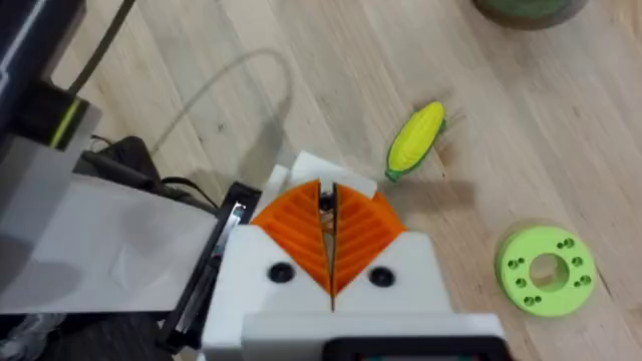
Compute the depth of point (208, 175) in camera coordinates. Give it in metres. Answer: 0.413
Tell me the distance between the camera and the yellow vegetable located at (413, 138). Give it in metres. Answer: 0.367
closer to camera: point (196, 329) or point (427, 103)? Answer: point (196, 329)
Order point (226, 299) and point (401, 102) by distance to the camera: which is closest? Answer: point (226, 299)
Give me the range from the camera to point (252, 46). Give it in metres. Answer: 0.415
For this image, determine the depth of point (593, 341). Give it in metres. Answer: 0.373
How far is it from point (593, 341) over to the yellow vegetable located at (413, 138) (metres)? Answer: 0.276
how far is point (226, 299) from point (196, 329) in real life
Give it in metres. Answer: 0.096
